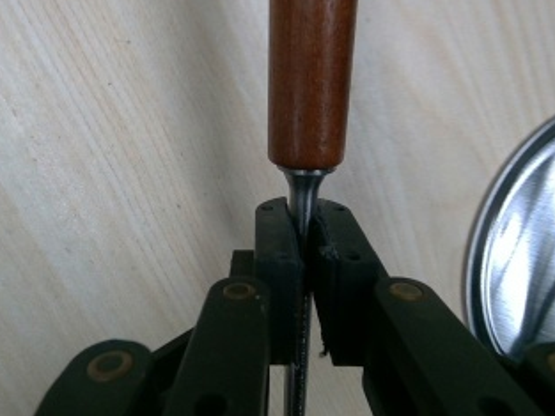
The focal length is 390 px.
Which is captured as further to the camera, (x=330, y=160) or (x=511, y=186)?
(x=511, y=186)

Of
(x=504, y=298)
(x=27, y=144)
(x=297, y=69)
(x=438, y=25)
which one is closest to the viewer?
(x=297, y=69)

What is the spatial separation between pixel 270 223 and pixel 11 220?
0.089 m

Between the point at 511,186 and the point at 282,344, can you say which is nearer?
the point at 282,344

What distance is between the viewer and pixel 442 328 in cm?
6.2

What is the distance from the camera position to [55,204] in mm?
123

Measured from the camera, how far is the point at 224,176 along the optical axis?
0.135 metres

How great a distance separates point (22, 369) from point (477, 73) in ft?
0.653

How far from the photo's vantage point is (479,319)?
0.545ft

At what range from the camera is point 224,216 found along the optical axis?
0.136m

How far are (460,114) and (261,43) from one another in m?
0.081

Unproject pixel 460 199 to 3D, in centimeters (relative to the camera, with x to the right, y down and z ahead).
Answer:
(7.3, -0.4, 15.6)

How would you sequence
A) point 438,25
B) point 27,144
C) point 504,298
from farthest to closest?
point 504,298 > point 438,25 > point 27,144

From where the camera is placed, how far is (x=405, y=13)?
0.143 metres

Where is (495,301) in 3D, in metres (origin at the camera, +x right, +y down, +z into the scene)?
(0.093, 0.040, 0.166)

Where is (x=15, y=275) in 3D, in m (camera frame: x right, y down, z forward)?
(-0.087, 0.022, 0.124)

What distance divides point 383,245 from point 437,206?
0.087 ft

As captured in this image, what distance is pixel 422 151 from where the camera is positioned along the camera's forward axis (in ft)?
0.491

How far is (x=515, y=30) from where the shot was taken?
153 mm

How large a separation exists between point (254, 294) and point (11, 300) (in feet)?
0.331

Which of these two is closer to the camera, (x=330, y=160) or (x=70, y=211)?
(x=330, y=160)

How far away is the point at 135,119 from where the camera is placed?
125mm
